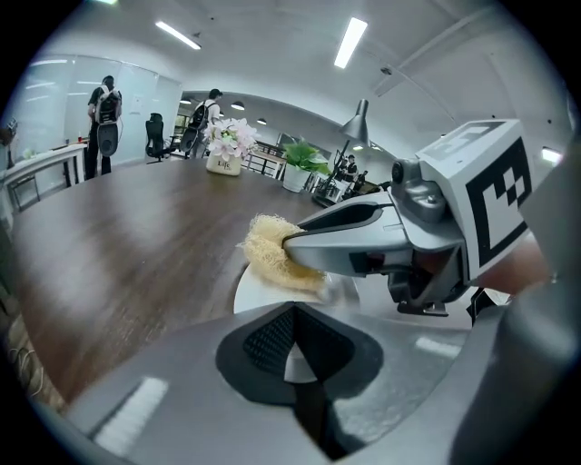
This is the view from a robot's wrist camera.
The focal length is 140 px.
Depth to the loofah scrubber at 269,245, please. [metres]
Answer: Around 0.121 m.
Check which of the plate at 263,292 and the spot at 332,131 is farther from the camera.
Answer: It would be the spot at 332,131.
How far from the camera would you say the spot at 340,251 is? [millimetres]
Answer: The camera is 88 mm from the spot at 340,251.
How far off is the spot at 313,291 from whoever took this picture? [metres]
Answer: 0.140 m from the camera.
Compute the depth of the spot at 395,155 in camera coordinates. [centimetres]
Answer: The depth is 290.9 cm.
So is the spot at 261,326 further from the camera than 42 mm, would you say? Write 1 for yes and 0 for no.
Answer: 1
